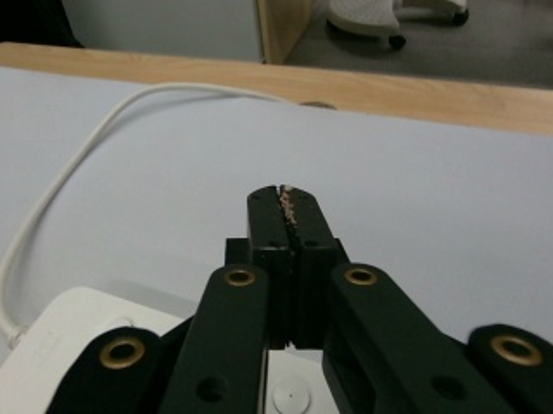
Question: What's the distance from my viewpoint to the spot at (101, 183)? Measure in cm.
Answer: 29.0 centimeters

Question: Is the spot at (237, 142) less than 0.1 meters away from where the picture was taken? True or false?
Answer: false

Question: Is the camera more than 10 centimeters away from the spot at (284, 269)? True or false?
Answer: false

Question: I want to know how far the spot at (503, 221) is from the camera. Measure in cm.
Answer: 23.5 centimeters

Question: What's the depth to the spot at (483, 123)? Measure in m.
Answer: 0.328 meters

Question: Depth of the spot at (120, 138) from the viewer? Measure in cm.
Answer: 33.1 centimeters

